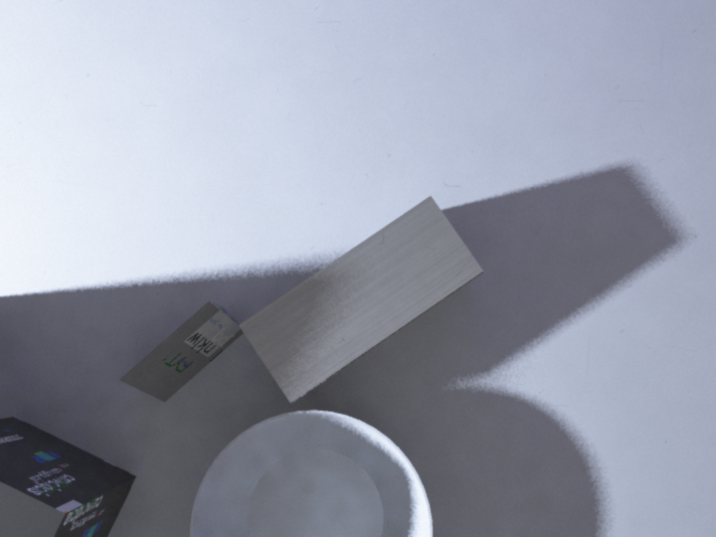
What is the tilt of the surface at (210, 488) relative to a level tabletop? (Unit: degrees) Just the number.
70
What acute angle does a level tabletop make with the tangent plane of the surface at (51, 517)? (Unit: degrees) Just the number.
0
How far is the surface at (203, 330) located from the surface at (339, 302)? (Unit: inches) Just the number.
2.9
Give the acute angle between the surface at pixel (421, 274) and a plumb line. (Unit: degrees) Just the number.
90
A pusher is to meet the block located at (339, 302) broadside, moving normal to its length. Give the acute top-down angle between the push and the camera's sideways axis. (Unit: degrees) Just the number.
57
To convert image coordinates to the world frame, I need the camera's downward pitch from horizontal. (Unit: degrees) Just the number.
84
